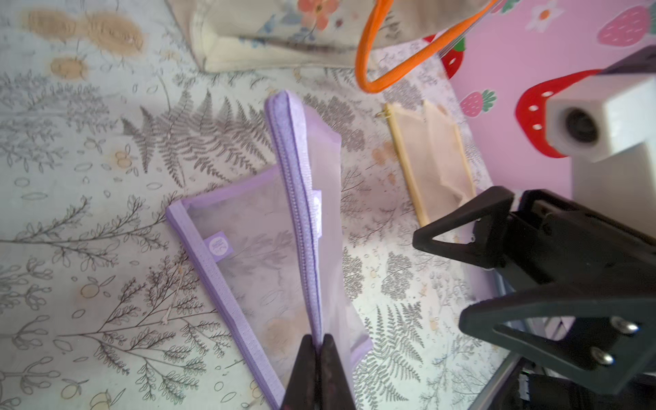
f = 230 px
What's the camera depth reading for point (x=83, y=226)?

16.4 cm

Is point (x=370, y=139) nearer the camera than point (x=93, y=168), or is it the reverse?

point (x=93, y=168)

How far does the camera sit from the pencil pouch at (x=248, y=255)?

21.7 cm

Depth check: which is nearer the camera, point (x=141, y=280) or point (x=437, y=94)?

point (x=141, y=280)

